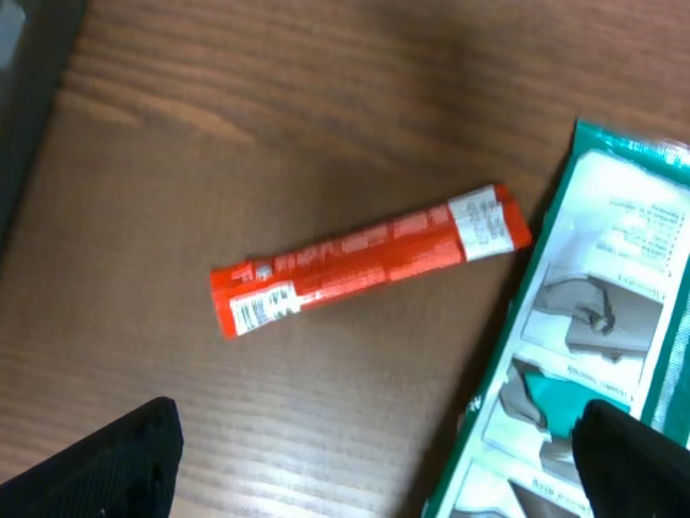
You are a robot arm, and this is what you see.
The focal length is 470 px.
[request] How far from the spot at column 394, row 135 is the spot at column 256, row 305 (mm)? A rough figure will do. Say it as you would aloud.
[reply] One hundred eleven millimetres.
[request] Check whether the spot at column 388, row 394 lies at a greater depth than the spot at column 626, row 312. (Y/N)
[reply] Y.
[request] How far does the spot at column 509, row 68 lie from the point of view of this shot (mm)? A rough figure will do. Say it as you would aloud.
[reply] Two hundred forty-three millimetres.
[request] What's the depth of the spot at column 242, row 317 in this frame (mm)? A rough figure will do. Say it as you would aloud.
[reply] Two hundred twenty-eight millimetres.
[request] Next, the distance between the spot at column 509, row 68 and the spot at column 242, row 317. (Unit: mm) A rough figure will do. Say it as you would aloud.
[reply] One hundred eighty-nine millimetres.
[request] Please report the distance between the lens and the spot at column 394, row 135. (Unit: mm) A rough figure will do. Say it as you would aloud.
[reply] Two hundred forty-two millimetres.
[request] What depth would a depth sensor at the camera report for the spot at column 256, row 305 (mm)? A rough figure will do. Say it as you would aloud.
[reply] Two hundred twenty-seven millimetres.
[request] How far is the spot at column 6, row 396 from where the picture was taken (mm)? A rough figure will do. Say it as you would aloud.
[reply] Two hundred thirty-six millimetres.
